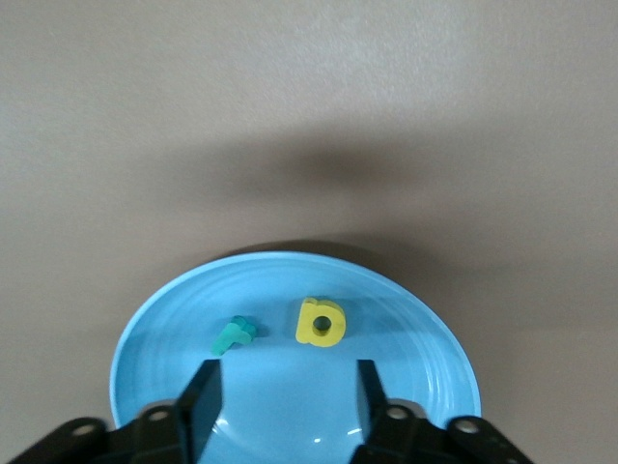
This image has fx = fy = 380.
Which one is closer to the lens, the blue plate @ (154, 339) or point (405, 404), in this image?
Point (405, 404).
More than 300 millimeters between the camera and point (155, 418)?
Nope.
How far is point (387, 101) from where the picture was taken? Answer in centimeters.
16.8 centimeters.
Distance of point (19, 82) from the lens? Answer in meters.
0.177 meters.
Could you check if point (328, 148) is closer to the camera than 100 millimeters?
Nope.
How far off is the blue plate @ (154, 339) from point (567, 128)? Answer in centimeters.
22.8 centimeters.
